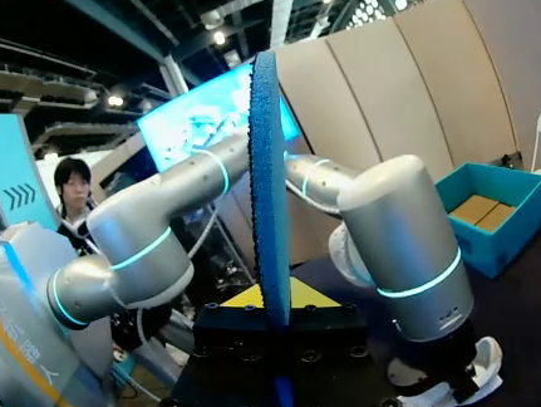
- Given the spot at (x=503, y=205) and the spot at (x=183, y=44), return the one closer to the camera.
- the spot at (x=503, y=205)
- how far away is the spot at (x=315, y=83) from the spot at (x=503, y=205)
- 5.7 feet
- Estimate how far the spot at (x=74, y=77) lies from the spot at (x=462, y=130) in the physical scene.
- 20.7 feet
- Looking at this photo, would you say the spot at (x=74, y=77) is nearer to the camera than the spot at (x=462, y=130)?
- no
